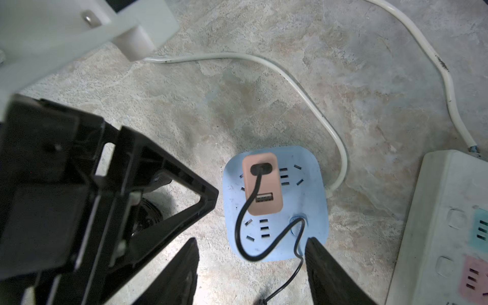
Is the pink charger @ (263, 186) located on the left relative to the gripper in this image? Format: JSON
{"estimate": false}
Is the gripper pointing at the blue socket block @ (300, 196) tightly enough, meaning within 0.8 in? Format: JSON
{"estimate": false}
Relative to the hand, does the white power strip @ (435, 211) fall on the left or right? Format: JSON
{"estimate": "right"}
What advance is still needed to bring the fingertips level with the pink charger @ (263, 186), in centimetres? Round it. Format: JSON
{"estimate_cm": 3}
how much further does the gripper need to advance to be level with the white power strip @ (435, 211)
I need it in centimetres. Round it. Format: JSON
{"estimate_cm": 6}
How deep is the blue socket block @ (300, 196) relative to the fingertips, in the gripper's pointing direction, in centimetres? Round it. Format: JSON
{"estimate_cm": 6}
